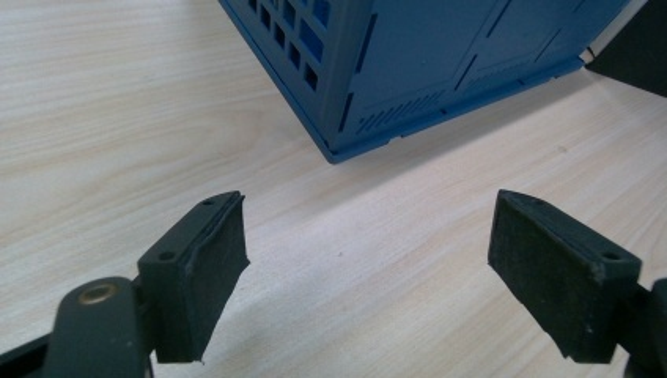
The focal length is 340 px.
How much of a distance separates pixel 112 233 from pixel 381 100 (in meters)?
0.13

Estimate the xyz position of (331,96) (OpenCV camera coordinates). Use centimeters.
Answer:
(-0.1, -4.2, 15.7)

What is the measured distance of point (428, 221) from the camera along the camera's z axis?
0.18 meters

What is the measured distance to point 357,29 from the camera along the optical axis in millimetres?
123

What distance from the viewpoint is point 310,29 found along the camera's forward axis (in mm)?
157

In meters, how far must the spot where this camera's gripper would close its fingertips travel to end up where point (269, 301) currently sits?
0.06

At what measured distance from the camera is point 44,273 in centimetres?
13.0

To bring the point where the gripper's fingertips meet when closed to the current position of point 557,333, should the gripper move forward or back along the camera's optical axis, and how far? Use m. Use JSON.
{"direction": "back", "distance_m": 0.046}

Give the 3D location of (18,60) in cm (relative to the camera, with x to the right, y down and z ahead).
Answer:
(-16.7, -6.8, 18.0)

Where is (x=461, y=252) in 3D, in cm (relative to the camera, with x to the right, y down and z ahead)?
(6.4, 3.2, 17.0)

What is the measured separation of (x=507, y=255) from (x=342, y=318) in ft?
0.27

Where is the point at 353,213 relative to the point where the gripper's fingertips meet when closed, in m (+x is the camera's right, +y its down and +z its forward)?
(0.000, 0.005, 0.057)

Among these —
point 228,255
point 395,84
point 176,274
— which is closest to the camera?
point 176,274

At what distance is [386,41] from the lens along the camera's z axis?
0.13 meters

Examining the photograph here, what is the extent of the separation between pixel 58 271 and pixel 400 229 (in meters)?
0.15

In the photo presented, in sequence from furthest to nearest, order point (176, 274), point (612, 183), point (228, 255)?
point (612, 183)
point (228, 255)
point (176, 274)

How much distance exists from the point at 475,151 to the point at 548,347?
11.1 cm

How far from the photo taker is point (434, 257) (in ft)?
0.54

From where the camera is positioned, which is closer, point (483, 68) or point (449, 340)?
point (449, 340)

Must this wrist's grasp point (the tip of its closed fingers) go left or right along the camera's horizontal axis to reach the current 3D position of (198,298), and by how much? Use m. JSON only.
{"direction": "left", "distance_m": 0.036}

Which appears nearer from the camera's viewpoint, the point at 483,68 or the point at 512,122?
the point at 483,68

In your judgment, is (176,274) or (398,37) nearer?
(176,274)

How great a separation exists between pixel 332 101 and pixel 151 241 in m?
0.10

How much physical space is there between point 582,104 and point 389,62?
20.5 cm

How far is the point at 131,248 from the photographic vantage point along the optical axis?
141mm

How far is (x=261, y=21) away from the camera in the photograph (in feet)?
0.64

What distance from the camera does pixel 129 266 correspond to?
0.450 feet
